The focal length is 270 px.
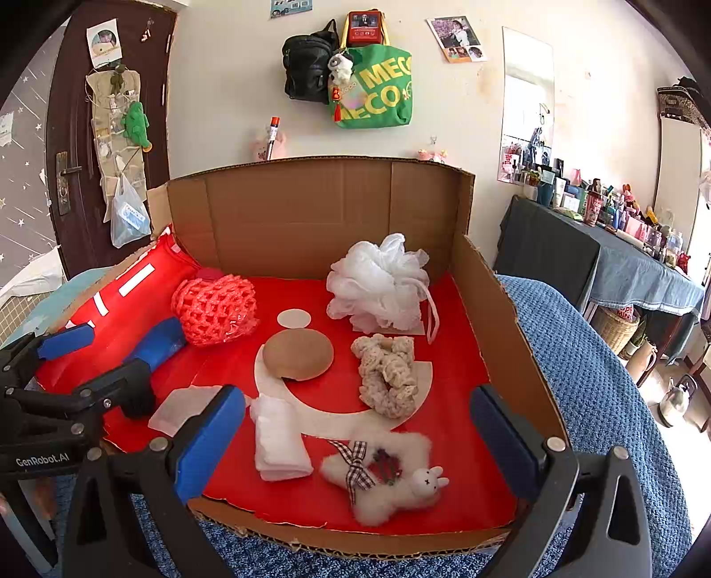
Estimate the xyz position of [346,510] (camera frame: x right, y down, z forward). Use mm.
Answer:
(-5, 100, 108)

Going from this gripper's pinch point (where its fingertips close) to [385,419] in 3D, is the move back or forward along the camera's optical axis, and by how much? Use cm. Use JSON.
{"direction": "forward", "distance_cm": 3.0}

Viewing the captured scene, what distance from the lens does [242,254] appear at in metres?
0.30

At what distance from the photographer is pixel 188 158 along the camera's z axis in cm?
108.3

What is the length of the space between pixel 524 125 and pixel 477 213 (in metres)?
0.54

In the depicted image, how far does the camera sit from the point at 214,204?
26.6cm

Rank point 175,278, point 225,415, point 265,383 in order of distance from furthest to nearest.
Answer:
point 175,278
point 265,383
point 225,415

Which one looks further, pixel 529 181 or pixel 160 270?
pixel 529 181

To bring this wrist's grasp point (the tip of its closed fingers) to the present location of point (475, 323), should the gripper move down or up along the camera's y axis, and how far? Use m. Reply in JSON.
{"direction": "up", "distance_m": 0.026}

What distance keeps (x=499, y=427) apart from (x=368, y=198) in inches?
9.18

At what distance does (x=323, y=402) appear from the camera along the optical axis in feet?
0.56

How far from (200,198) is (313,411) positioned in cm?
26.8

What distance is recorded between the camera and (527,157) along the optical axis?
0.96m

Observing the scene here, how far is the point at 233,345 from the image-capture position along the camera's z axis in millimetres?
209

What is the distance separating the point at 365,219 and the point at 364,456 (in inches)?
8.54

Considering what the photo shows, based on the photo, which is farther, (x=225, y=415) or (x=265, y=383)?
(x=265, y=383)

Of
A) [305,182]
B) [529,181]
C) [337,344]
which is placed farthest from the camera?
[529,181]

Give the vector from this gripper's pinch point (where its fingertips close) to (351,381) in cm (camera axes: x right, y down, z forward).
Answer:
(-0.4, 1.5, 5.7)

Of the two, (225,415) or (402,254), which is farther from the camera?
(402,254)

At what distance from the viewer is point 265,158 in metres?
1.00

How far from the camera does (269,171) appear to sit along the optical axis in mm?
244

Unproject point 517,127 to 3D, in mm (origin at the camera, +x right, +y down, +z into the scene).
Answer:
(747, -840, 889)

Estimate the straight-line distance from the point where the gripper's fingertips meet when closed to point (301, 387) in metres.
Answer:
0.07

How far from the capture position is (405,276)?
8.55 inches

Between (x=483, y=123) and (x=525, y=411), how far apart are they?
129.2 centimetres

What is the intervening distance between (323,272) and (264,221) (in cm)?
8.8

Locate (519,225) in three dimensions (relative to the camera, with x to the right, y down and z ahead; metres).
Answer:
(0.723, -0.369, 1.009)
